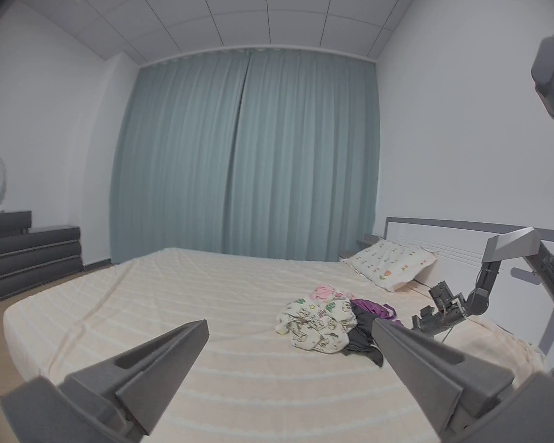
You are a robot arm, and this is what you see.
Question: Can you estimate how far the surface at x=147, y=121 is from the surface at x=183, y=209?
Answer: 1.32 metres

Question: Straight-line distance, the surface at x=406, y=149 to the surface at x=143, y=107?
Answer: 3.10 metres

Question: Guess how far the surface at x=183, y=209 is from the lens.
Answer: 1.89 metres

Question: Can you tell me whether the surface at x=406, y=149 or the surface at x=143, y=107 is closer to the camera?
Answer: The surface at x=406, y=149

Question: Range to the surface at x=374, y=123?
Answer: 1.76 metres

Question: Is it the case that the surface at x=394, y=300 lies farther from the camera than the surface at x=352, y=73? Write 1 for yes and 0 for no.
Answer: 0

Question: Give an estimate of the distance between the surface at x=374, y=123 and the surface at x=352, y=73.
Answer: 0.73 metres

